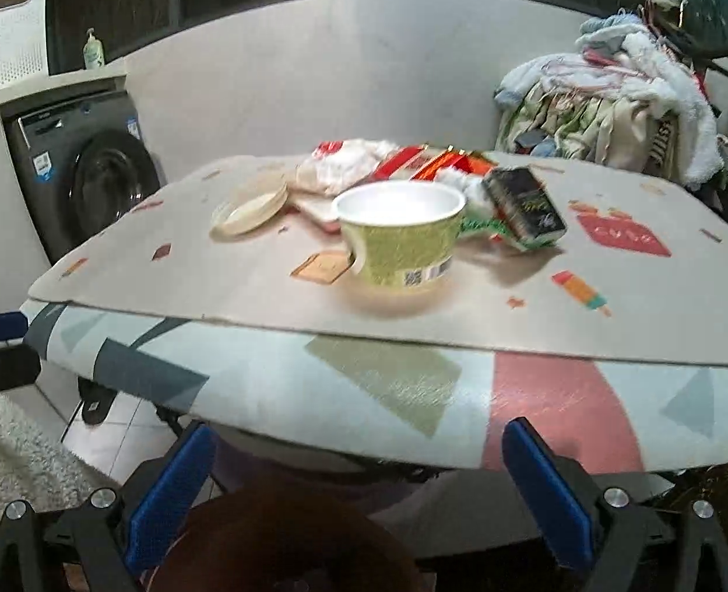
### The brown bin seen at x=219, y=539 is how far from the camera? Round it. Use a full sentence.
The estimated depth of the brown bin seen at x=219, y=539 from the camera is 11 in.

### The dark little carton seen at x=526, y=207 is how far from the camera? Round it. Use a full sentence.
The estimated depth of the dark little carton seen at x=526, y=207 from the camera is 10 in.

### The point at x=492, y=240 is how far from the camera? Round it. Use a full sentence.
The estimated depth of the point at x=492, y=240 from the camera is 11 in.

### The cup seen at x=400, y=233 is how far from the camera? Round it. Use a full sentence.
The estimated depth of the cup seen at x=400, y=233 from the camera is 8 in.

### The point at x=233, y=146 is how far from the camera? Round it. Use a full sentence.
The estimated depth of the point at x=233, y=146 from the camera is 48 in.

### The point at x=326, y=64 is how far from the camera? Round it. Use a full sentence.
The estimated depth of the point at x=326, y=64 from the camera is 42 in.

